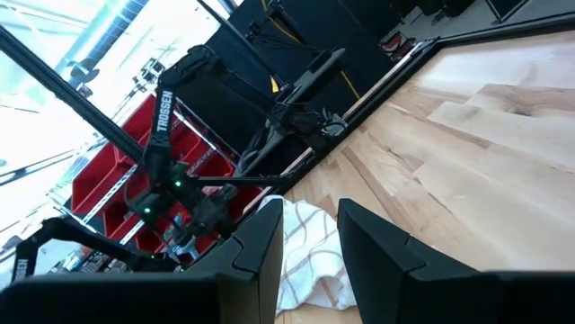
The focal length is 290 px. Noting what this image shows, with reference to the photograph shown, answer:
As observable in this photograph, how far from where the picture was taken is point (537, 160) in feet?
0.934

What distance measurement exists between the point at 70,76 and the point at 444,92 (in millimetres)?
4084

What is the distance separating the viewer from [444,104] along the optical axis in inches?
20.09

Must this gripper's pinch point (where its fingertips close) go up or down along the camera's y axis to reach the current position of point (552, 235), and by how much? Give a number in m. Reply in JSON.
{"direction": "down", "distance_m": 0.037}

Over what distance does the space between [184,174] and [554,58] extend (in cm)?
67.1

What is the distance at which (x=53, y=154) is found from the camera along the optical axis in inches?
123.67

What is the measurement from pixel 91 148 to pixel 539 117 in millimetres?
3208

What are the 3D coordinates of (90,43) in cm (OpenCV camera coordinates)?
(-228.4, -139.2, 337.2)

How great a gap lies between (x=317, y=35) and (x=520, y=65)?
2072 mm

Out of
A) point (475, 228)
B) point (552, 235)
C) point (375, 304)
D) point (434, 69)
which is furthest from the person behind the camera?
point (434, 69)

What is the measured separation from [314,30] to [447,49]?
178.8 cm

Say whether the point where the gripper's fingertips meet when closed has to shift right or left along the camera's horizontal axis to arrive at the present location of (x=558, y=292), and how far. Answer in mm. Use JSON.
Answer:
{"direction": "right", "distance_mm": 22}

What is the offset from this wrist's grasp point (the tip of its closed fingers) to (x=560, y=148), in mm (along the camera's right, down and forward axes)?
(252, -32, 167)

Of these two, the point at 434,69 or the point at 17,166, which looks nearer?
the point at 434,69

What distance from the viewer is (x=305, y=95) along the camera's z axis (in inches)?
51.38

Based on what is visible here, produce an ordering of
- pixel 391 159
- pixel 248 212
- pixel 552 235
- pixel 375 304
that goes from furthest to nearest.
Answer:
pixel 248 212 → pixel 391 159 → pixel 552 235 → pixel 375 304

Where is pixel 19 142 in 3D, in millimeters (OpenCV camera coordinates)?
(-2848, -217, 3085)

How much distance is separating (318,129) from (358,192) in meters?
0.306

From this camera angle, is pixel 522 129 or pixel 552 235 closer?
pixel 552 235

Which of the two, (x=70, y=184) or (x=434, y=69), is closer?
(x=434, y=69)

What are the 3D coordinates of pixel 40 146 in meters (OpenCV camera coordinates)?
(-2.650, -0.181, 3.122)

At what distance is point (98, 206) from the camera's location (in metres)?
2.383

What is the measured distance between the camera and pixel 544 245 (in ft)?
0.730

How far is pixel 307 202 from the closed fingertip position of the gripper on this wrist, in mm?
543

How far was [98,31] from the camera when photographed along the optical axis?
3.377 m

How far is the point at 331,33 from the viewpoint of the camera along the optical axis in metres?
2.321

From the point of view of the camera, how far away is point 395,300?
6.4cm
